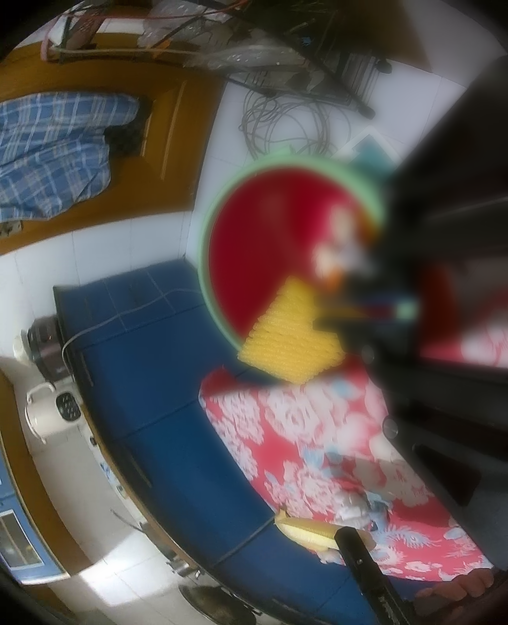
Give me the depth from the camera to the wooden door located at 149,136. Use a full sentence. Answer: From the lens, the wooden door located at 149,136 is about 27.8 in away.
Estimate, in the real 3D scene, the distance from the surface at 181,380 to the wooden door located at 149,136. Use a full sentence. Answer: The actual distance between the surface at 181,380 and the wooden door located at 149,136 is close to 38.8 in.
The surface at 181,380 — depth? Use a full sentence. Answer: The scene depth at the surface at 181,380 is 31.1 in.
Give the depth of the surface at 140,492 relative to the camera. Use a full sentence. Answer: The surface at 140,492 sits 18.5 in from the camera.
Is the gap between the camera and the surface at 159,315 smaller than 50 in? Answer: Yes.
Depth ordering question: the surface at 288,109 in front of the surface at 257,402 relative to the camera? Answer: No.
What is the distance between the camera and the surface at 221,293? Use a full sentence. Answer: The estimated depth of the surface at 221,293 from the camera is 12.4 in.
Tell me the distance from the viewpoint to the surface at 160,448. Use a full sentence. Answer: The surface at 160,448 is at a depth of 23.4 in.
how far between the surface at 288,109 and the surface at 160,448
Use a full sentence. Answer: distance from the surface at 288,109 to the surface at 160,448 is roughly 47.1 in
